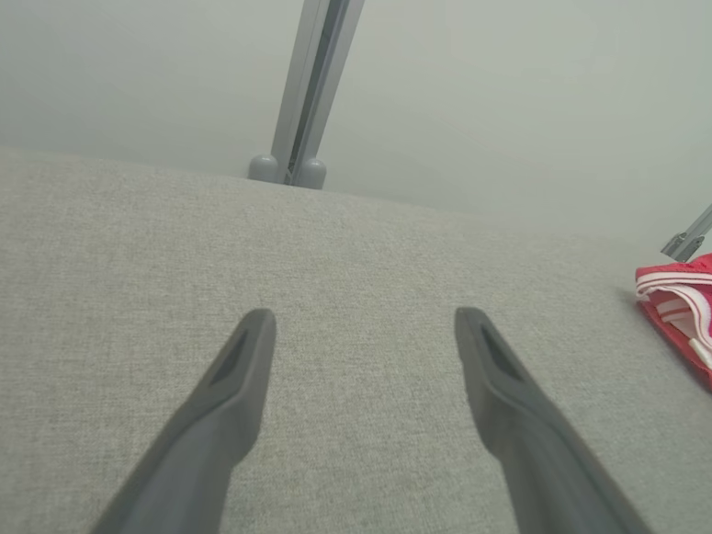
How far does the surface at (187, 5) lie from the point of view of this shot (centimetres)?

Around 46.9 cm.

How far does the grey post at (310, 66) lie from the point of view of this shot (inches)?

Around 21.9 in.

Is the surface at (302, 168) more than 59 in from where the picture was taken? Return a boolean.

False

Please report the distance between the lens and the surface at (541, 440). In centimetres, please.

Around 6.8 cm.

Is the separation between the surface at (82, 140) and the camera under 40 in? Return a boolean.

True

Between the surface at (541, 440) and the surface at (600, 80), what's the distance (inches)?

Around 30.5 in.

